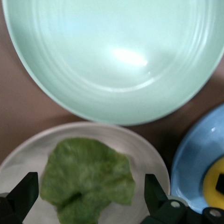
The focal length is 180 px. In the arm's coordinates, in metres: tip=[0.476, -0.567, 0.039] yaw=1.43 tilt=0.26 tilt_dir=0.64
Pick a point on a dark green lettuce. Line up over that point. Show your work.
Dark green lettuce: at (88, 181)
Spot straight below the gripper: (89, 170)
Gap right in the picture ≈ -0.002 m
Gap up in the picture ≈ -0.011 m
Picture right, in the arm's axes = (cos(yaw), sin(yaw)) = (cos(1.43), sin(1.43)) = (0.140, 0.990)
Picture up, in the arm's axes = (-sin(yaw), cos(yaw)) = (-0.990, 0.140)
Move = gap right × picture right + gap up × picture up = -0.002 × (0.140, 0.990) + (-0.011) × (-0.990, 0.140) = (0.011, -0.004) m
Goal = tip + move = (0.476, -0.567) + (0.011, -0.004) = (0.487, -0.571) m
Length of the move = √(0.011² + (-0.004)²) = 0.012 m
Lined up before the move (within 0.02 m)? 0.012 < 0.02, so yes
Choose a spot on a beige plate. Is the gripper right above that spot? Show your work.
Beige plate: at (27, 154)
Spot straight below the gripper: (89, 170)
Gap right in the picture ≈ -0.061 m
Gap up in the picture ≈ 0.017 m
Picture right, in the arm's axes = (cos(yaw), sin(yaw)) = (cos(1.43), sin(1.43)) = (0.140, 0.990)
Picture up, in the arm's axes = (-sin(yaw), cos(yaw)) = (-0.990, 0.140)
Move = gap right × picture right + gap up × picture up = -0.061 × (0.140, 0.990) + 0.017 × (-0.990, 0.140) = (-0.025, -0.058) m
Goal = tip + move = (0.476, -0.567) + (-0.025, -0.058) = (0.451, -0.625) m
Length of the move = √((-0.025)² + (-0.058)²) = 0.063 m
Lined up (within 0.02 m)? 0.063 ≥ 0.02, so no
